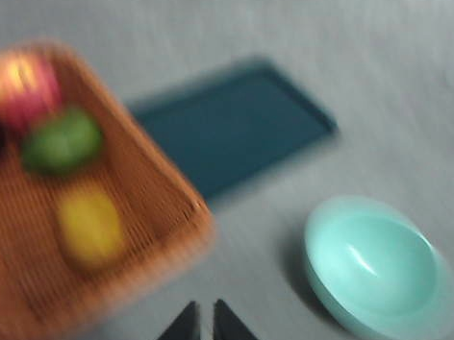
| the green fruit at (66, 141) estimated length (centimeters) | 8.2 |
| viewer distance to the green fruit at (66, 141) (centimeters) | 41.6 |
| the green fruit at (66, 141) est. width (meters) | 0.050 |
